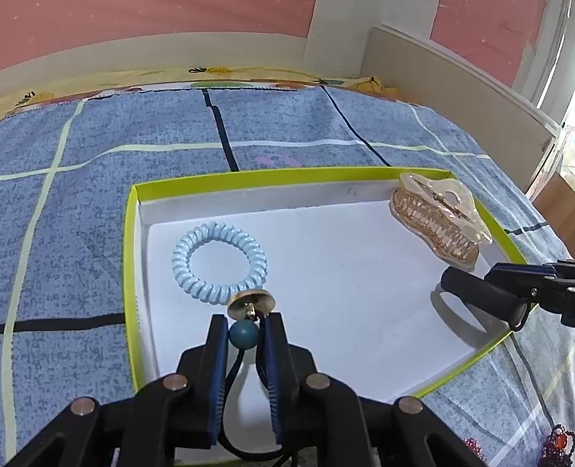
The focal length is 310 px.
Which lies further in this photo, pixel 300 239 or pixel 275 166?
pixel 275 166

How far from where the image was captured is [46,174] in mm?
194

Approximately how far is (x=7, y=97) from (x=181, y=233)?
1369mm

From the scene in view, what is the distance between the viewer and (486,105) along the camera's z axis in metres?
0.77

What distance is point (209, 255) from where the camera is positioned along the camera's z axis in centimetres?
17.3

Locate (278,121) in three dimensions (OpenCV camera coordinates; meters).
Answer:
(-0.008, -0.119, 0.308)

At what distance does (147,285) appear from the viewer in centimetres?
15.0

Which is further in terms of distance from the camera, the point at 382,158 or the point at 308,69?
the point at 308,69

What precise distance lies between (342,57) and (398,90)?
32.8 cm

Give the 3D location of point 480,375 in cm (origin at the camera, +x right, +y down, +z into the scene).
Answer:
(13.0, 8.9, 15.4)

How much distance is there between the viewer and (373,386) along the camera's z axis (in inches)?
5.48

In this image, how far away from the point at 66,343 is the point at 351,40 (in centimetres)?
150.6

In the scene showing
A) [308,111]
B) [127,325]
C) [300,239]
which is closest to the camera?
[127,325]

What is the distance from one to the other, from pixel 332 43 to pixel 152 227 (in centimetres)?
136.4

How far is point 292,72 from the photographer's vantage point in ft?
4.09

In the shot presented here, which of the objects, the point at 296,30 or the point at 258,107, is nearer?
the point at 258,107

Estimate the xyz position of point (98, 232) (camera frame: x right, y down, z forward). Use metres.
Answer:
(-0.119, -0.001, 0.166)

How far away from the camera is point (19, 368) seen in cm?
9.5

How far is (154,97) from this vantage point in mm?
312

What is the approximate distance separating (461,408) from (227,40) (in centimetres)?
132.7

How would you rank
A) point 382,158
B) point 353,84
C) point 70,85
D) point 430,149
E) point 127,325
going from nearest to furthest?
point 127,325 < point 382,158 < point 430,149 < point 70,85 < point 353,84

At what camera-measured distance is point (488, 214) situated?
0.23 metres

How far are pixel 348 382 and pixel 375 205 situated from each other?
0.490 ft
